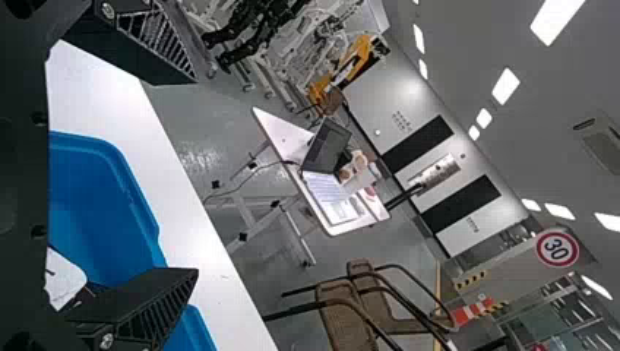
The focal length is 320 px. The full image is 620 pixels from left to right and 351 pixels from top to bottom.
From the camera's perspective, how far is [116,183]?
1.109 feet

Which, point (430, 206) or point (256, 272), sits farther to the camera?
point (430, 206)

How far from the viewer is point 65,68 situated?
469mm

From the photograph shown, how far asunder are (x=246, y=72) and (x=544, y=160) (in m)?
4.97

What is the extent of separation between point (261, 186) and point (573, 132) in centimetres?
360.3

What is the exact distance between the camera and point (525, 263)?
22.536 ft

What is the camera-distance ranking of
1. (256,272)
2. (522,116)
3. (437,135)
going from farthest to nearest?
(437,135) > (522,116) > (256,272)

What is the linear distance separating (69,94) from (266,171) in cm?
239.1

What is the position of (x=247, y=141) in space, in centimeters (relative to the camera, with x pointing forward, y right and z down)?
(287.7, -60.8, -29.8)

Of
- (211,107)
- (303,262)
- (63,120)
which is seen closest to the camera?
(63,120)

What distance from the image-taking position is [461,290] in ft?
23.95

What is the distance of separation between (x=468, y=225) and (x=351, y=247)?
6.57 meters

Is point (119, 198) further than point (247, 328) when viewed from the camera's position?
No

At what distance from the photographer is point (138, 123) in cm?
53.1

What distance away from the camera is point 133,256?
0.32 meters

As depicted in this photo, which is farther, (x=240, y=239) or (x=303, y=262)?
(x=303, y=262)

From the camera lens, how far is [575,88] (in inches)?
128.96

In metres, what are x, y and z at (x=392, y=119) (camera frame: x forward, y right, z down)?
(8.402, 2.053, -1.453)

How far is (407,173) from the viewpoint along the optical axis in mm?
8634

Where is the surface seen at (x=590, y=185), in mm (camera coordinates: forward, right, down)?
(4379, 3825, 153)

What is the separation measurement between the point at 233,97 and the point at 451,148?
671.9cm

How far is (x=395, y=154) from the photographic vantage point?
8.59 metres

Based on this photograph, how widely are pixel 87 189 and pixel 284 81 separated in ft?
16.93
